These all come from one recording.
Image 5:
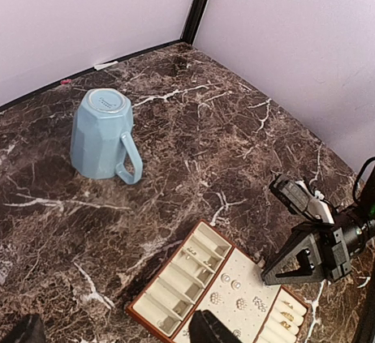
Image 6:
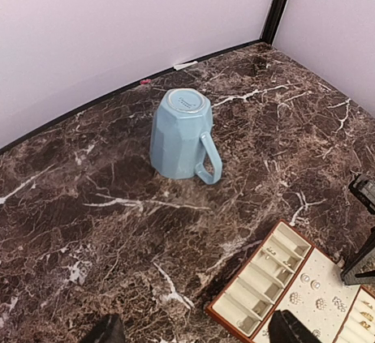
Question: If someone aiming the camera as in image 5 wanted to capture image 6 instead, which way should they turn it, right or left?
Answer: Left.

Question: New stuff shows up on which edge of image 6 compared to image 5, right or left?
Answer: Left.

